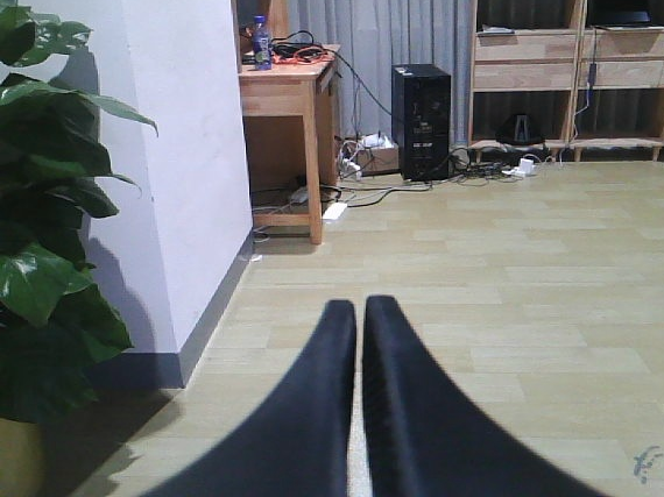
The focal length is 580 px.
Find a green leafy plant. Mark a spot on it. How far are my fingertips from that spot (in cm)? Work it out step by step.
Where the fingertips would meet: at (361, 337), depth ≈ 12.0 cm
Green leafy plant: at (47, 206), depth ≈ 107.9 cm
Forward = object depth − fingertip depth = 107.9 − 12.0 = 95.9 cm
Right of the fingertips ≈ -58.1 cm
Down from the fingertips ≈ -0.6 cm
Distance = √(forward² + right² + down²) = √(95.9² + (-58.1)² + (-0.6)²) = 112.1 cm
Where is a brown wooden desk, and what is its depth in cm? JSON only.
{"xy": [285, 91], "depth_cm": 231.5}
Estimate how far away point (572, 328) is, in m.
1.660
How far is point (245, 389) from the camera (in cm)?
142.7
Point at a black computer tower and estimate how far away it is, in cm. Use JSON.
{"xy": [422, 120], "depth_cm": 318.3}
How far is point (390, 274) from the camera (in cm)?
202.3
